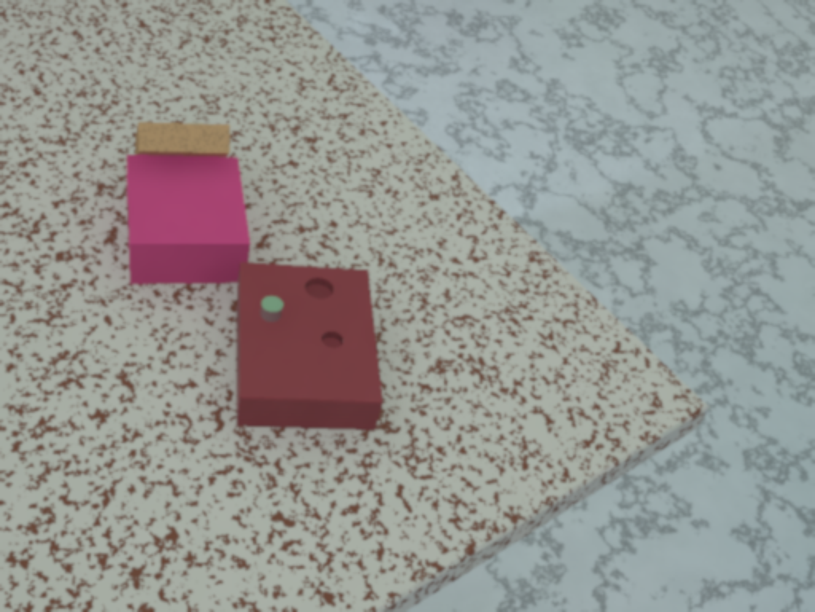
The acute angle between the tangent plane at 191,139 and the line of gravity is 48°.
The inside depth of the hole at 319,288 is 0.3 inches.
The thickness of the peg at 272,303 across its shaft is 0.6 inches.
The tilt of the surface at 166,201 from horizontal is 0°.
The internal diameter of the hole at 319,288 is 0.8 inches.
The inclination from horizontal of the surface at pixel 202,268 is 90°.
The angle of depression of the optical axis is 45°.
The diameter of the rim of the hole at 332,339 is 0.6 inches.
